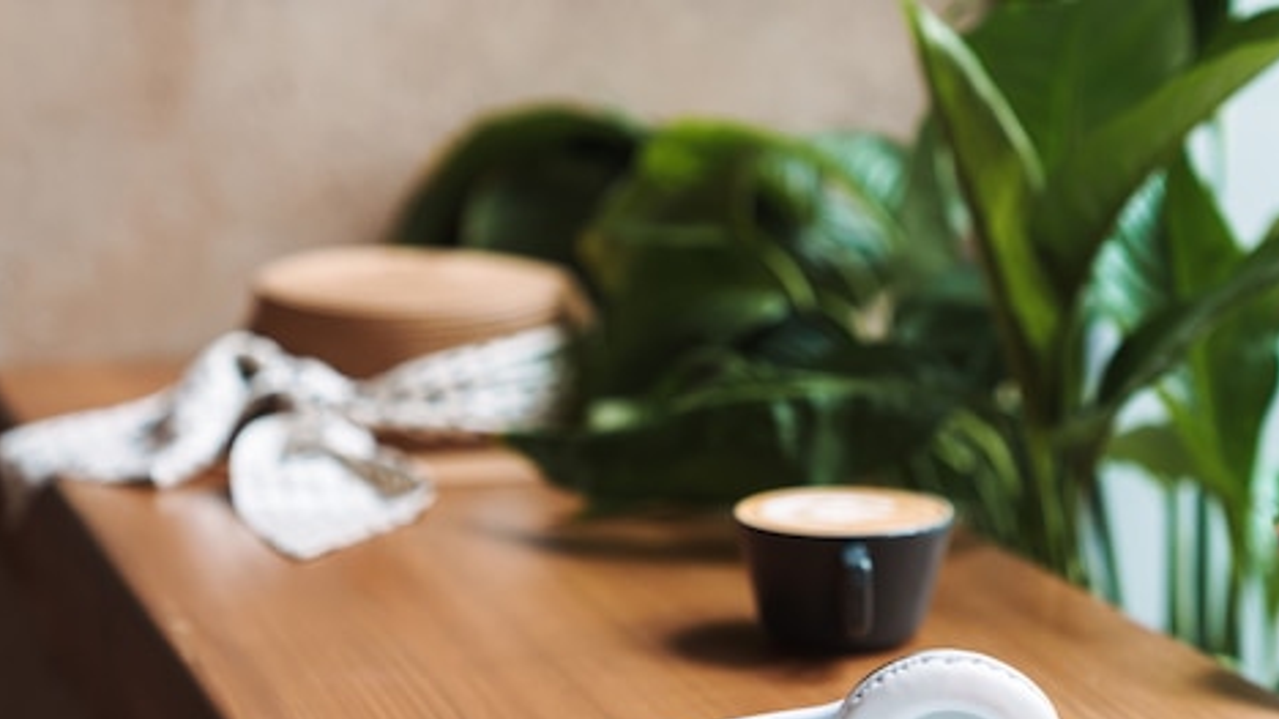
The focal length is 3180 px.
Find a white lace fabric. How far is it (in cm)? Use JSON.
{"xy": [296, 430], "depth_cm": 147.5}
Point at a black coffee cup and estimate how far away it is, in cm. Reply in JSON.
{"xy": [843, 564], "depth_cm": 121.0}
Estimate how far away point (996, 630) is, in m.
1.270
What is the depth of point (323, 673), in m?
1.217
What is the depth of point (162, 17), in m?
1.669
